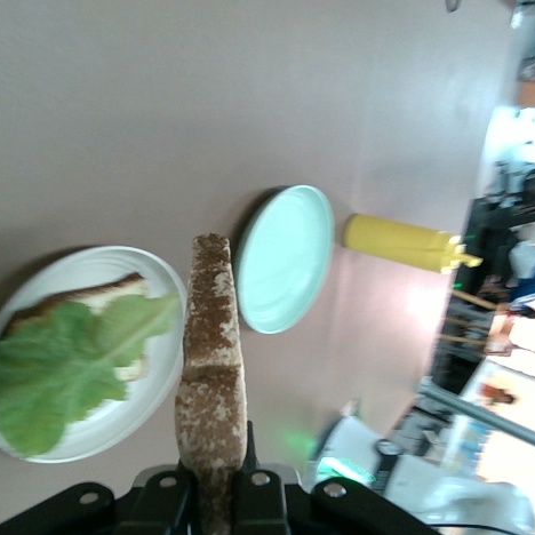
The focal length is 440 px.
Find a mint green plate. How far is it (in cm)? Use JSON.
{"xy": [285, 248], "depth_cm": 59.9}
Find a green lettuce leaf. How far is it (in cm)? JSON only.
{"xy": [50, 374], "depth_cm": 34.5}
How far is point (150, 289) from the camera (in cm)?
42.3
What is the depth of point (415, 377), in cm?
143.7
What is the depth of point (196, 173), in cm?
44.6
